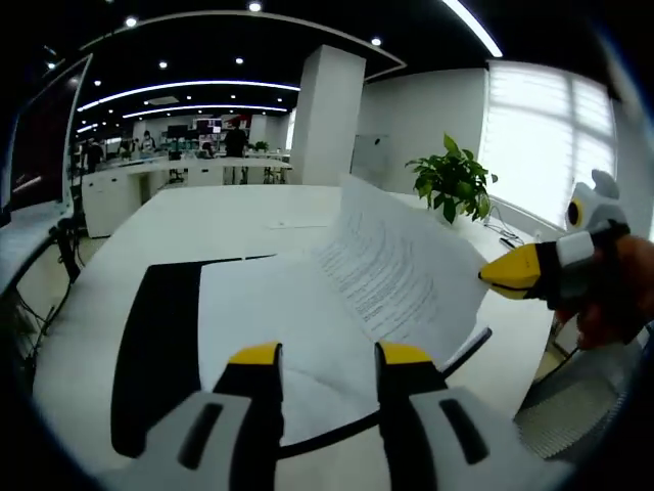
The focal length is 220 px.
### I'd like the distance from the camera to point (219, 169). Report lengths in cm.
195.5 centimeters

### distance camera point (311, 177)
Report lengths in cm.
283.9 centimeters

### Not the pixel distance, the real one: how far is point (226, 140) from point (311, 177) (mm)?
2362 millimeters

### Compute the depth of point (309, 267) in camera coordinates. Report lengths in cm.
35.4 centimeters

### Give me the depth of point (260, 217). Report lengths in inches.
22.6 inches

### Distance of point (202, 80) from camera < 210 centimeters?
no

